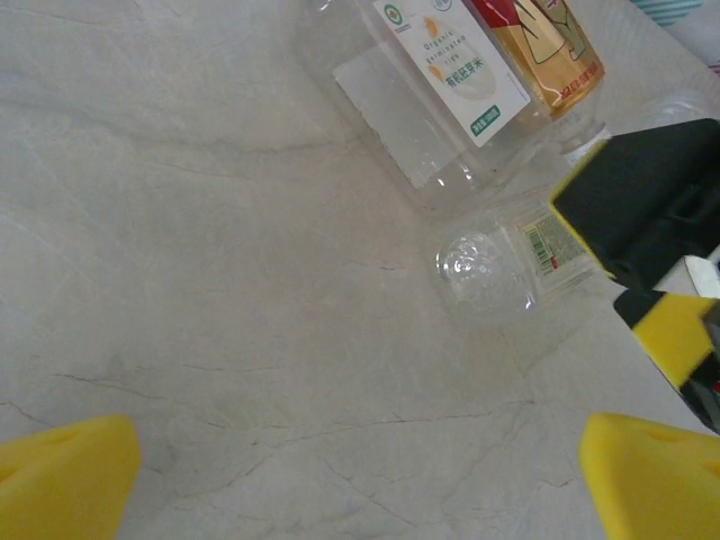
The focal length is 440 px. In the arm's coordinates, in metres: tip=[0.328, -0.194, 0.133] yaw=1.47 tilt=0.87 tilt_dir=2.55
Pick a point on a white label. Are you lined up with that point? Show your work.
White label: pixel (439, 33)
Going straight down, the gripper lands at: (224, 419)
Error right in the picture ≈ 0.080 m
Error up in the picture ≈ 0.190 m
Picture right, in the arm's axes = (cos(yaw), sin(yaw)) = (cos(1.47), sin(1.47)) = (0.101, 0.995)
Picture up, in the arm's axes = (-sin(yaw), cos(yaw)) = (-0.995, 0.101)
Move = error right · picture right + error up · picture up = 0.080 · (0.101, 0.995) + 0.190 · (-0.995, 0.101) = (-0.181, 0.099) m
Goal = tip + move = (0.328, -0.194) + (-0.181, 0.099) = (0.147, -0.095) m
Distance to move = √((-0.181)² + 0.099²) = 0.206 m
Lined up (within 0.02 m)? 0.206 ≥ 0.02, so no
